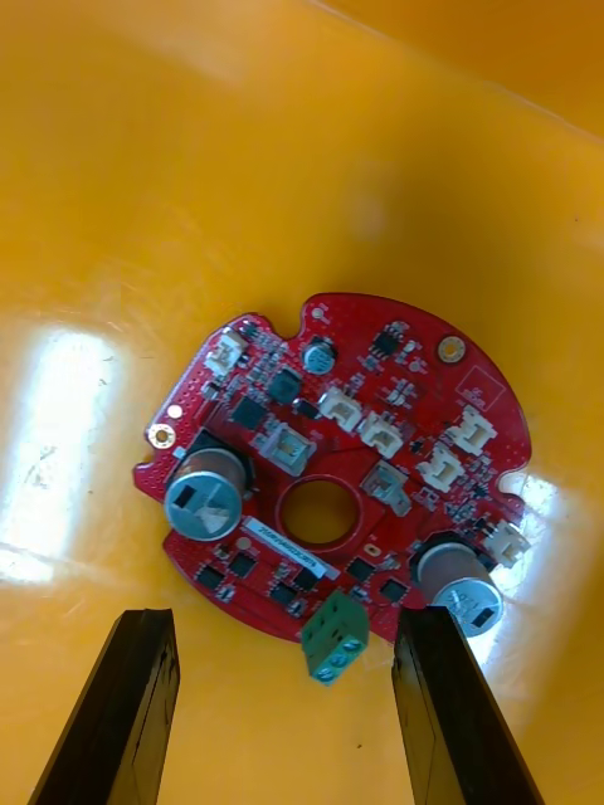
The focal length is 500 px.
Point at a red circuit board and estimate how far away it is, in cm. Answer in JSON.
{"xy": [414, 390], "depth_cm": 11.3}
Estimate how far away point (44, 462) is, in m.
0.121
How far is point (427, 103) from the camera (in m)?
0.119
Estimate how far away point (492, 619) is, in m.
0.109
